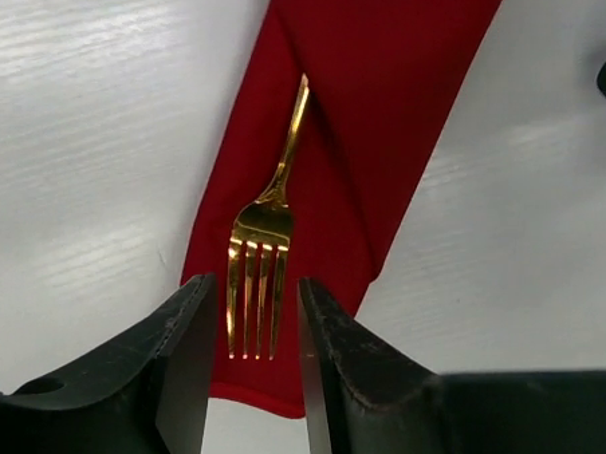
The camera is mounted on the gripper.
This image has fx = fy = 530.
The camera is separated from the point at (x=393, y=314) by 0.262 metres.
Going straight from the point at (x=393, y=314) to the point at (x=134, y=372) covers 0.197 metres.
From the lens, the point at (x=280, y=339) is about 0.250 metres away.
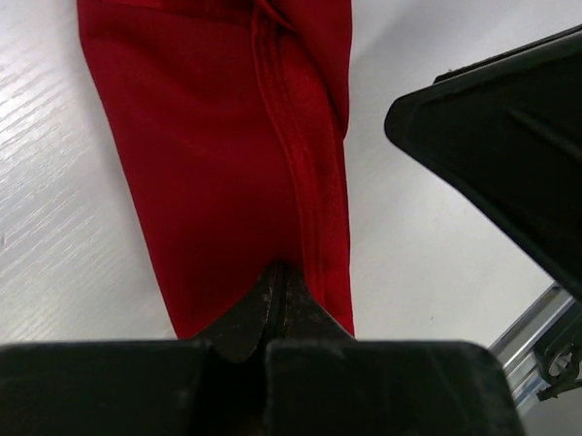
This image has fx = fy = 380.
The camera is separated from the point at (x=168, y=171) by 0.129 metres.
Going straight from the point at (x=252, y=118) to the point at (x=389, y=292) covers 0.136 metres.
From the lens, the point at (x=542, y=223) is about 0.090 metres away.
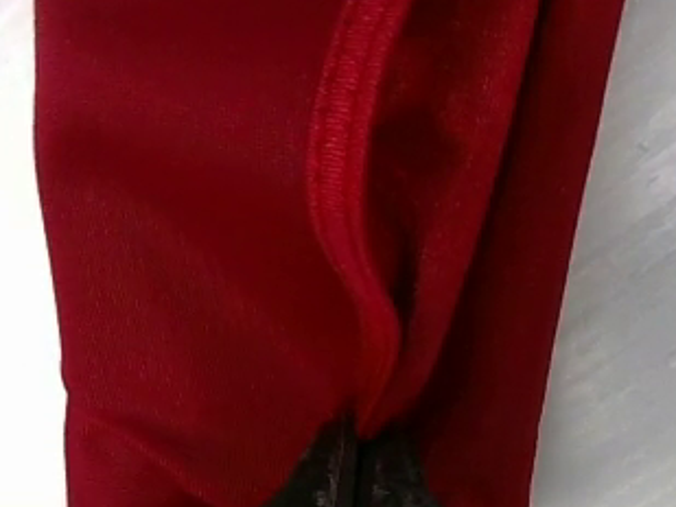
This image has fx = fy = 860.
The camera is separated from the point at (x=248, y=75) by 0.131 metres.
Going straight from the point at (x=298, y=333) to the point at (x=646, y=199) covers 0.061 metres.
From the lens, the point at (x=521, y=38) is about 0.123 metres away.
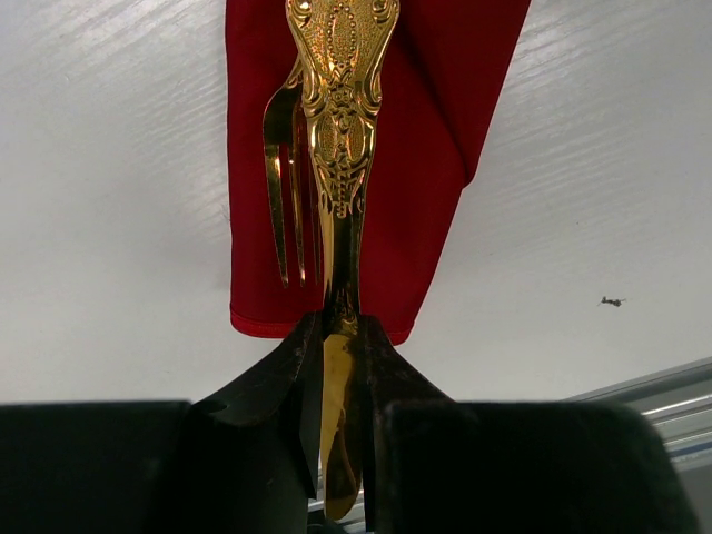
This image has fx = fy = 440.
The camera is separated from the point at (x=562, y=38) by 0.138 metres.
Going straight from the point at (x=562, y=38) to the point at (x=454, y=157) covers 0.050 metres.
From the lens, the point at (x=315, y=296) is about 0.167 metres away.
